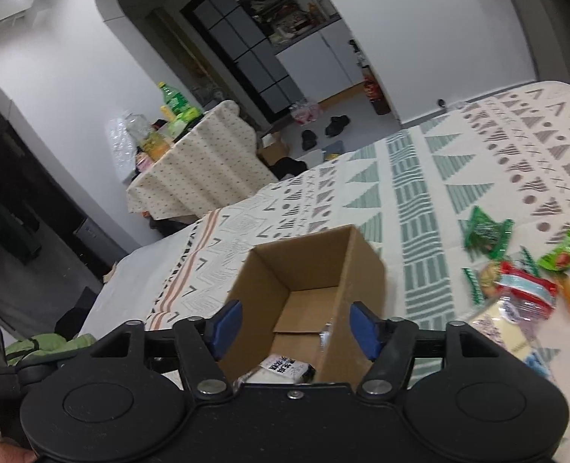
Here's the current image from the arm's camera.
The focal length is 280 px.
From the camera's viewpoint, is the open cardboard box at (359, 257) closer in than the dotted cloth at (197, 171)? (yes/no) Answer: Yes
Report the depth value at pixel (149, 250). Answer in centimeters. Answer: About 108.5 centimeters
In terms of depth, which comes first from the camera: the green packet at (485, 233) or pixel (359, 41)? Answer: The green packet at (485, 233)
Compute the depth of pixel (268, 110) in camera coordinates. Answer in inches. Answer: About 129.0 inches
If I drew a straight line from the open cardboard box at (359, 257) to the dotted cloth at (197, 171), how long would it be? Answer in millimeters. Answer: About 805 millimeters
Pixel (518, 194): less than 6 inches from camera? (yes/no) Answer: No
